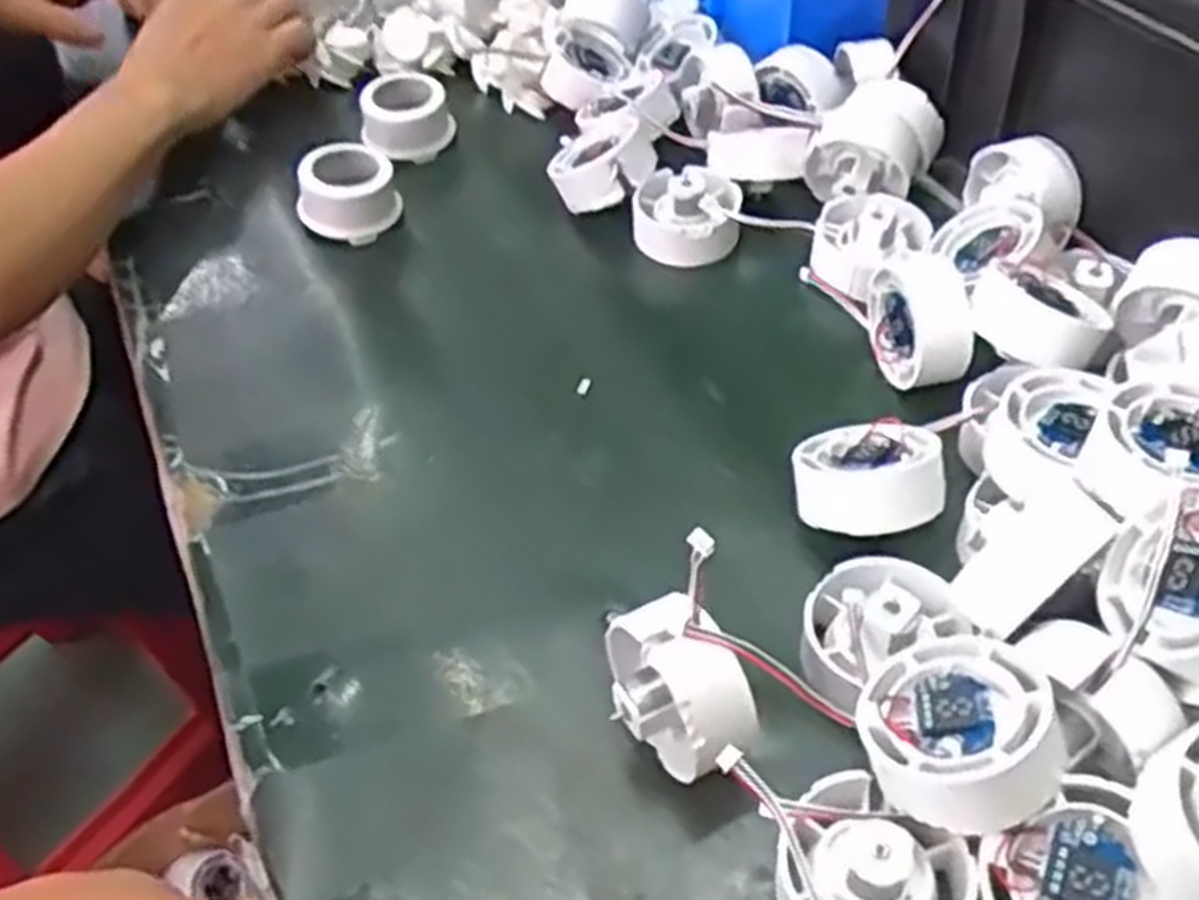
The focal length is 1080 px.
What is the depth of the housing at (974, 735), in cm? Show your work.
Opposite edges: (858, 735), (1063, 735)
Real size ~ 6.0 cm
Apparent size = 1063 - 858 = 205 px
Distance = focal length * real size / apparent size = 1080 * 6.0 / 205 = 31.6 cm
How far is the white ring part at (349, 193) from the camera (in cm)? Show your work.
Opposite edges: (296, 202), (403, 203)
Real size ~ 5.9 cm
Apparent size = sqrt((403 - 296)**2 + (203 - 202)**2) = 107 px
Distance = focal length * real size / apparent size = 1080 * 5.9 / 107 = 59.6 cm
